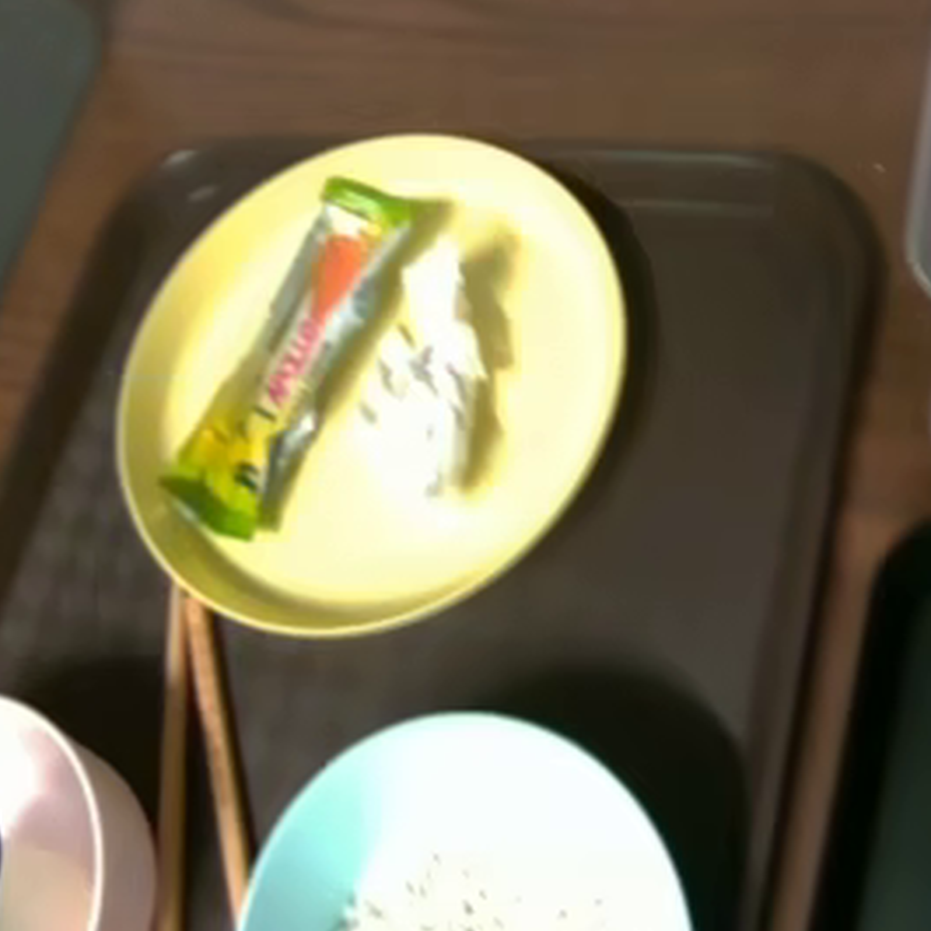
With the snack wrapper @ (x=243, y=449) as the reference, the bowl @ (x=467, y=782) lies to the right in the picture.
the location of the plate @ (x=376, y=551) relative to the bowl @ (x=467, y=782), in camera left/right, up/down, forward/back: 3 centimeters to the left, 6 centimeters up and 6 centimeters forward
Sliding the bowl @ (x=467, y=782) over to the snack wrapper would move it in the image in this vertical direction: up.
